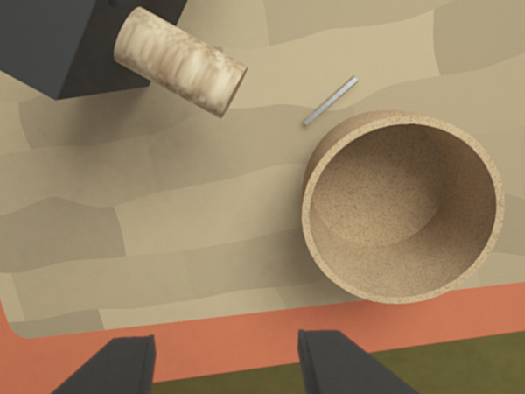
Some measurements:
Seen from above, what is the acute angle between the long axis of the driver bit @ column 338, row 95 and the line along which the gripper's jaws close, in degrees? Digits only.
42
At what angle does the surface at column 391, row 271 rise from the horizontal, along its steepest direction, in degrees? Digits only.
88
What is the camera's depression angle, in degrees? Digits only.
75
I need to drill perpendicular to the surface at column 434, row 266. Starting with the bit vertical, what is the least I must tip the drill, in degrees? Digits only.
89
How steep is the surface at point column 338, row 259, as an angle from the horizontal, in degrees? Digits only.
88
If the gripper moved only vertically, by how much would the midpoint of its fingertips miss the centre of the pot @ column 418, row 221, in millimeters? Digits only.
84
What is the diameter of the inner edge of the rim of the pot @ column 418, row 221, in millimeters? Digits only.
104
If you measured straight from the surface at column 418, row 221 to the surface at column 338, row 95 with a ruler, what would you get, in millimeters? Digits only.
110
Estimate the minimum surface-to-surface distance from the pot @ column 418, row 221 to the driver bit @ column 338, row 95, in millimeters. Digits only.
13
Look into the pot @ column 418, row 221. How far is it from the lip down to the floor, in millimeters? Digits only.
78
